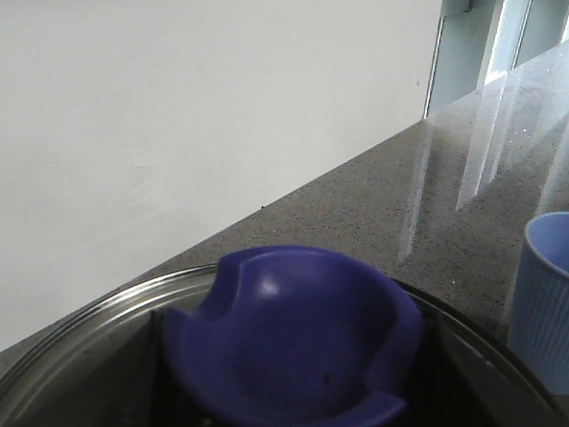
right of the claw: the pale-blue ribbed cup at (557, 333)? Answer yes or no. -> Yes.
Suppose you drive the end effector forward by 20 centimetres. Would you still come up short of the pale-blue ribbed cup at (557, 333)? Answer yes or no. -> No.
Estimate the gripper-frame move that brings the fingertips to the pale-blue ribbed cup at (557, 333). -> 16.5 centimetres to the right, 10.5 centimetres down, 15.4 centimetres forward.
